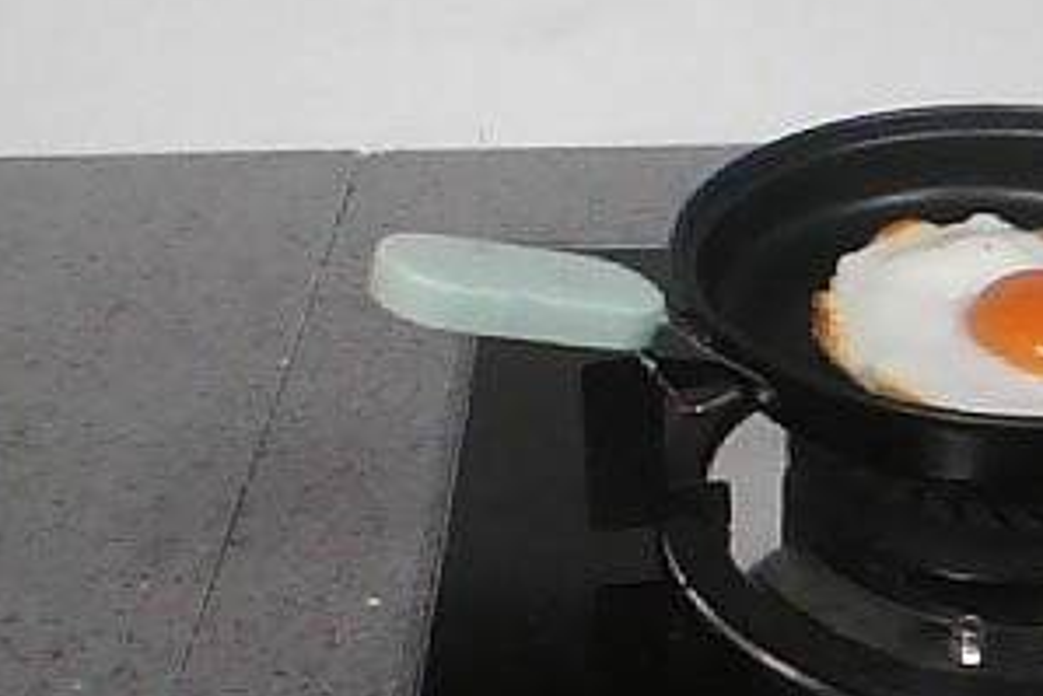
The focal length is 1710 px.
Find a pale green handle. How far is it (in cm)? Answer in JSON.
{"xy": [519, 292], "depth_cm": 34.6}
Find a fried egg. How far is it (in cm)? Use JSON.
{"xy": [978, 316], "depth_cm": 41.5}
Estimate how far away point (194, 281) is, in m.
0.61
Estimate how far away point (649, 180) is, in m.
0.67
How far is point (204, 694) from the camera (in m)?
0.42
